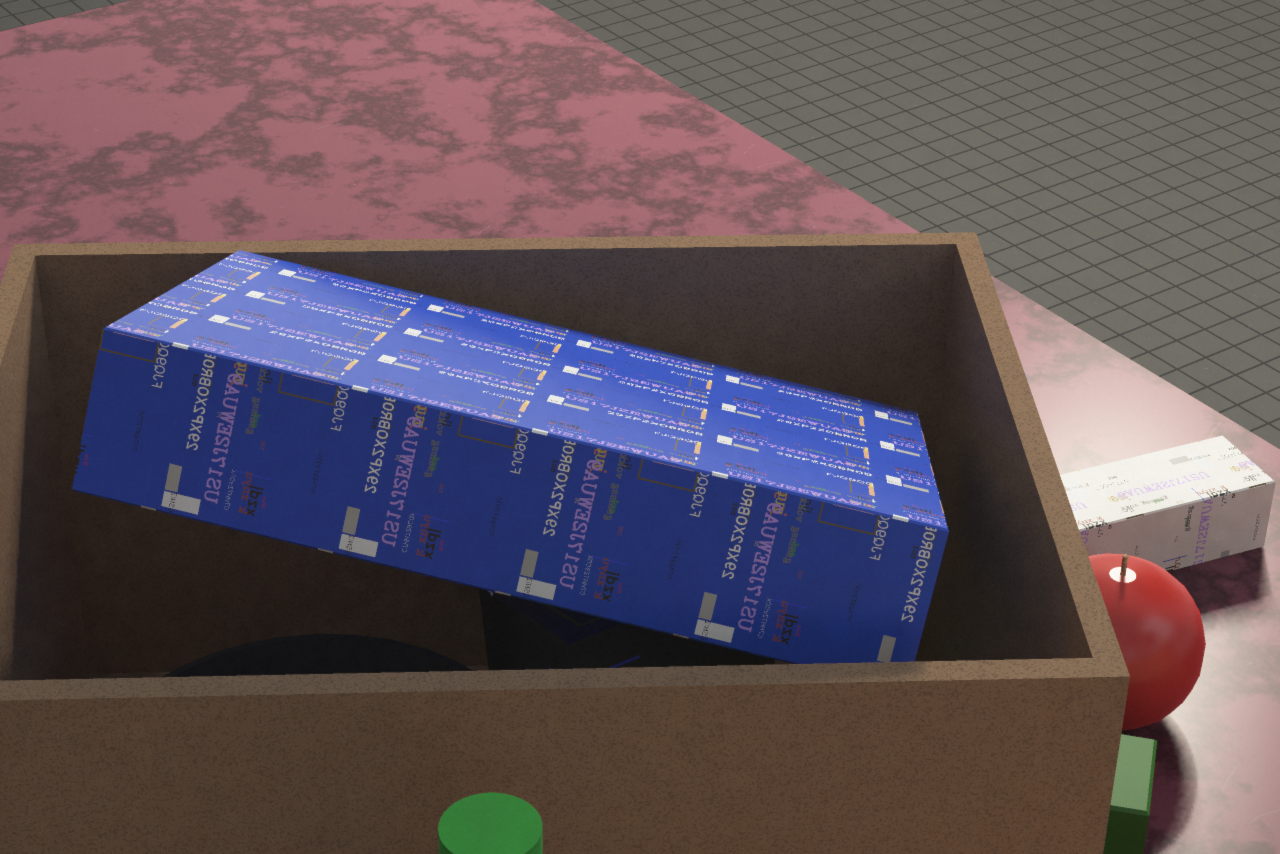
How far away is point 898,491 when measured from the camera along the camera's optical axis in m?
0.867

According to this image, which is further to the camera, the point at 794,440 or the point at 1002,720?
the point at 794,440

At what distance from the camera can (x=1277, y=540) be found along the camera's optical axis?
49.30 inches

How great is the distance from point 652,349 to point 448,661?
0.159 m

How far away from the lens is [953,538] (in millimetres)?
1064

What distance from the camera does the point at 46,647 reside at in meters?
1.039

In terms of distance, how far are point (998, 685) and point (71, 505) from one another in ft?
1.534

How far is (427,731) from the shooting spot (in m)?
0.801

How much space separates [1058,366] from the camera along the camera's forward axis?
139.1 centimetres

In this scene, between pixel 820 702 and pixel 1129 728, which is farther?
pixel 1129 728

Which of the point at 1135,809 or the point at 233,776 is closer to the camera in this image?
the point at 233,776

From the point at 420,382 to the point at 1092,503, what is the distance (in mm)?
457

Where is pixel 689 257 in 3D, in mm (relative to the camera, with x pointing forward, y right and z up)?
(1044, 21, 70)

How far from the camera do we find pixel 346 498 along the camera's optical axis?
2.743ft

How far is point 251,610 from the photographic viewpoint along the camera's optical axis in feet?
3.706

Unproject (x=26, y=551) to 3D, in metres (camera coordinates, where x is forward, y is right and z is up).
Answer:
(0.999, -0.244, -0.050)

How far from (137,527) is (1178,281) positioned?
1.841 meters
